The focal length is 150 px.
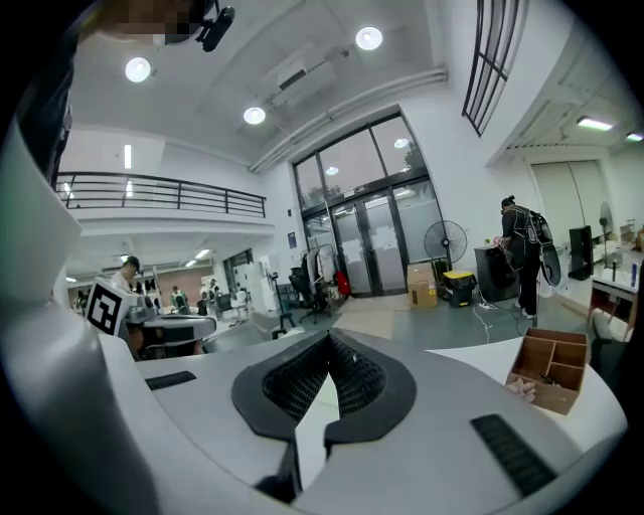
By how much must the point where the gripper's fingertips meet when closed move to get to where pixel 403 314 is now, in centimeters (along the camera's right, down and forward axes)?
(125.2, 95.0, 224.0)

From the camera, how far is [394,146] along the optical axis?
3095mm

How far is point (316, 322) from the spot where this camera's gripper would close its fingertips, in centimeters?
297.7

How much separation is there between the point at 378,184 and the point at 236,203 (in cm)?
384.5

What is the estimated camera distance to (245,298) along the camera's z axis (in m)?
5.267

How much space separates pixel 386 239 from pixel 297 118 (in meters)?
4.484

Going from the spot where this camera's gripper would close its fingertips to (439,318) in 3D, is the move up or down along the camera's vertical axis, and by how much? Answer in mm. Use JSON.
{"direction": "down", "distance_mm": 876}

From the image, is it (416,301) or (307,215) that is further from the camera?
(307,215)

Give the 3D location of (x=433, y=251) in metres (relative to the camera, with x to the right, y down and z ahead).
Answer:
(2.058, -0.068, 2.689)

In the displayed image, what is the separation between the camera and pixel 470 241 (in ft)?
7.402

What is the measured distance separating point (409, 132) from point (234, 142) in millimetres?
5160

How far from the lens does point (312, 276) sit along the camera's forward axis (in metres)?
3.619

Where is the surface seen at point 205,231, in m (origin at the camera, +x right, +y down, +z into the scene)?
(-2.901, -0.552, 2.964)

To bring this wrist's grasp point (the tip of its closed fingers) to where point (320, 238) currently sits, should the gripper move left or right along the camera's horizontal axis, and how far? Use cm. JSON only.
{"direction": "left", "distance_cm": 25.1}

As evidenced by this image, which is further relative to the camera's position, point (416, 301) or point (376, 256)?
point (376, 256)

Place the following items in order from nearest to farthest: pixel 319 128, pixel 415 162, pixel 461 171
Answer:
pixel 461 171, pixel 415 162, pixel 319 128

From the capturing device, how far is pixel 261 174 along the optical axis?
490.8 cm

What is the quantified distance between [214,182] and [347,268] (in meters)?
4.413

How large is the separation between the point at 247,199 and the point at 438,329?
17.978 ft

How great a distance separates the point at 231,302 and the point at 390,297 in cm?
559.9

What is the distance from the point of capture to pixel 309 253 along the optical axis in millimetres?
3873

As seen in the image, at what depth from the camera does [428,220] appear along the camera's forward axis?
2.928 m

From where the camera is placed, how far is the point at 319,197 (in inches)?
165.81

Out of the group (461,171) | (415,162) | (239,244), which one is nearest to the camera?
(461,171)

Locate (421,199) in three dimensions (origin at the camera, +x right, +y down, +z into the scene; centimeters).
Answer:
(201.9, -123.4, 295.9)

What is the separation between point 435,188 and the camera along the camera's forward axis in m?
2.652

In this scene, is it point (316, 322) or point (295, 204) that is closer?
point (316, 322)
